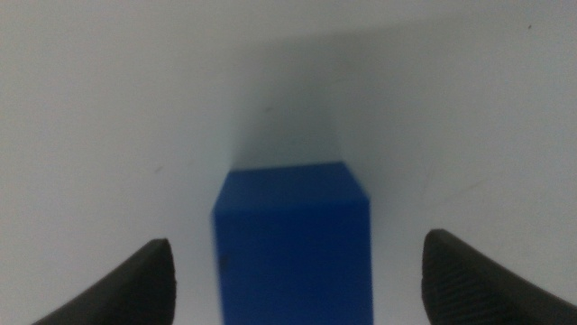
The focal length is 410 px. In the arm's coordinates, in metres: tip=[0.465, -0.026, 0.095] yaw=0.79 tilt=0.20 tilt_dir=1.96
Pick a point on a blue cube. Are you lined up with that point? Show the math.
Blue cube: at (321, 236)
Spot straight below the gripper: (293, 236)
Gap right in the picture ≈ 0.009 m
Gap up in the picture ≈ -0.001 m
Picture right, in the arm's axes = (cos(yaw), sin(yaw)) = (cos(0.79), sin(0.79)) = (0.704, 0.710)
Picture up, in the arm's axes = (-sin(yaw), cos(yaw)) = (-0.710, 0.704)
Move = gap right * picture right + gap up * picture up = 0.009 * (0.704, 0.710) + (-0.001) * (-0.710, 0.704) = (0.007, 0.006) m
Target = tip + move = (0.465, -0.026) + (0.007, 0.006) = (0.472, -0.020) m
Length of the move = sqrt(0.007^2 + 0.006^2) = 0.009 m
Lined up (within 0.02 m)? 0.009 < 0.02, so yes
